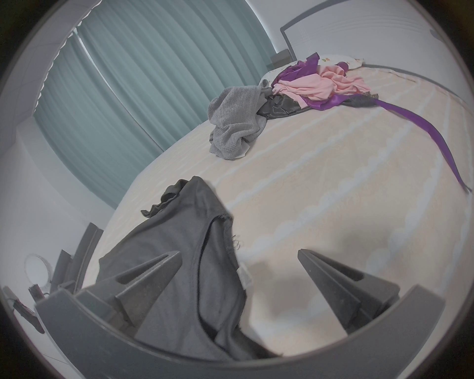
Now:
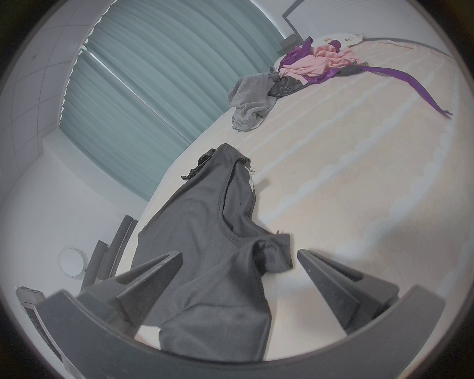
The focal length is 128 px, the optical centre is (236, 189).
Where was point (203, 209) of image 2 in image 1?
hidden
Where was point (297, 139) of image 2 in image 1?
[306, 202]
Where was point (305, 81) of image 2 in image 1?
[304, 104]
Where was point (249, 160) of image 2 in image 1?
[230, 218]
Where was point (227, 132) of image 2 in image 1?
[202, 153]
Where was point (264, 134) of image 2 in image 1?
[253, 175]
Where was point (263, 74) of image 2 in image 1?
[255, 88]
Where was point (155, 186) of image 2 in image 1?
[122, 193]
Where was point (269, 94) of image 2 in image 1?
[258, 113]
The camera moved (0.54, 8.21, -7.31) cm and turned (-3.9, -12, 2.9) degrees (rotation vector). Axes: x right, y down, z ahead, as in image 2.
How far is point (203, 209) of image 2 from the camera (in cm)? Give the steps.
Same point in image 1: hidden, so can't triangulate
Estimated depth ~ 24.0 cm
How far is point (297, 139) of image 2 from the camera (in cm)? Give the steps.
Same point in image 1: (306, 202)
Lens distortion: too large to triangulate
Estimated depth ~ 18.6 cm
